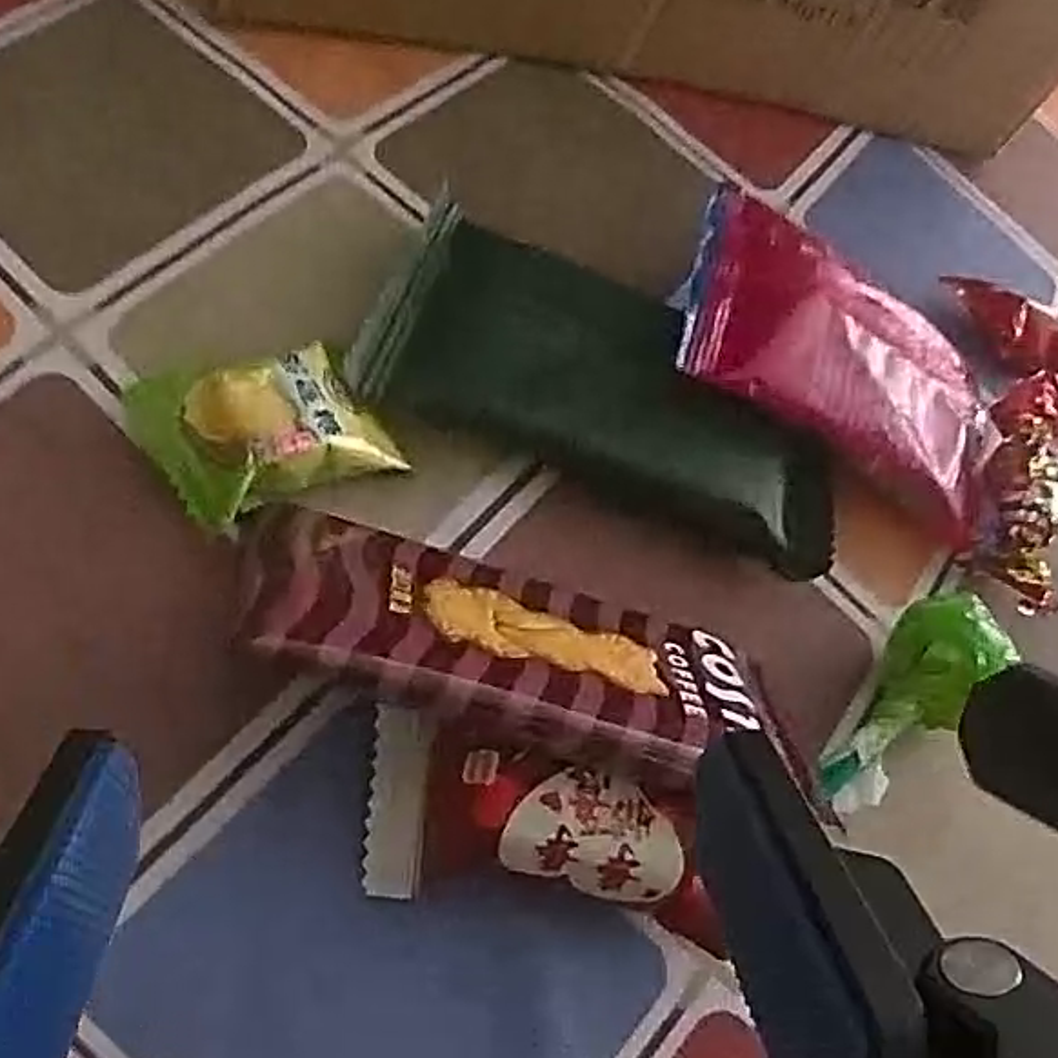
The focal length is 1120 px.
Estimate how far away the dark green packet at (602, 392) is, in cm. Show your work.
True size: about 9.1 cm
Edge pixels: (384, 289), (829, 499)
Apparent size = sqrt((829 - 384)^2 + (499 - 289)^2) = 492 px
Depth = focal length * true size / apparent size = 1120 * 9.1 / 492 = 20.7 cm
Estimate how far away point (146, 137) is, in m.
0.218
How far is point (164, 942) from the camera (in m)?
0.144
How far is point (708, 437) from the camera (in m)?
0.198
